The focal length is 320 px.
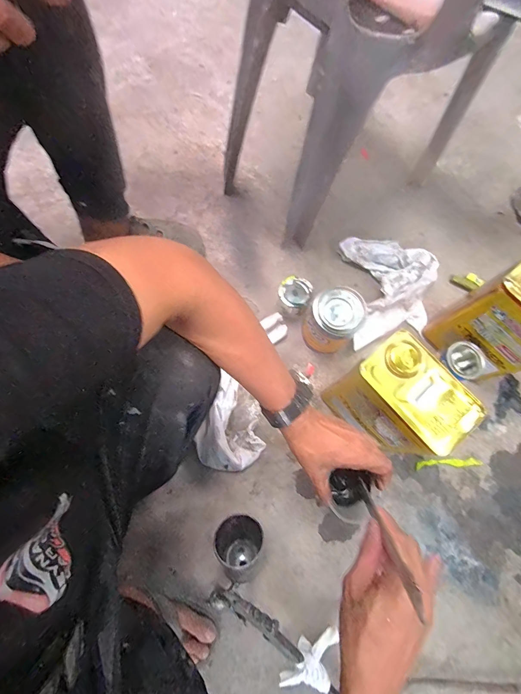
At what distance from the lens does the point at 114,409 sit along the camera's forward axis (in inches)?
11.89

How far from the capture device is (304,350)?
0.730 m

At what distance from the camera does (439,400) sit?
45.7cm

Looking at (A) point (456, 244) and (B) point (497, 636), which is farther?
(A) point (456, 244)

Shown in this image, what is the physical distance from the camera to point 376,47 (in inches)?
17.92

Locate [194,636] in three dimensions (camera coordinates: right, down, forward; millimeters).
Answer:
(-110, 486, 542)

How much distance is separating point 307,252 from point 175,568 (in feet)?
2.400

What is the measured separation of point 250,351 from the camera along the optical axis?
1.078 ft

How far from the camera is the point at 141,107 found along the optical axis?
889 mm

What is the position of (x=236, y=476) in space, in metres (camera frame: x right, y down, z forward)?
(-0.048, 0.258, 0.643)

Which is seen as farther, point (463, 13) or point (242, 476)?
point (242, 476)

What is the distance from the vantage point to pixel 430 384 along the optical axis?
462 mm

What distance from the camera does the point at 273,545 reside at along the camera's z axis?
0.616 m

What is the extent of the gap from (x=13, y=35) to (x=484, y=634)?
3.378ft

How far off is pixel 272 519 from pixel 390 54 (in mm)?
784

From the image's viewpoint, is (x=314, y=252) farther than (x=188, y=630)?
Yes

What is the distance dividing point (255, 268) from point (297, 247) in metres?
0.120

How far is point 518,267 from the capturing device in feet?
1.712

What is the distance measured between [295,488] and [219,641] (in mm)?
286

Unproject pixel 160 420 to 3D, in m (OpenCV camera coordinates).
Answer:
(-0.098, 0.073, 0.318)

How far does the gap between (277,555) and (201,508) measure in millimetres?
168

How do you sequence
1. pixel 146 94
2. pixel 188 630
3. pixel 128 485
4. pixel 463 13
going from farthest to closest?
1. pixel 146 94
2. pixel 188 630
3. pixel 463 13
4. pixel 128 485

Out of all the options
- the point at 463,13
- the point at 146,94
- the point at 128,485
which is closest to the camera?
the point at 128,485
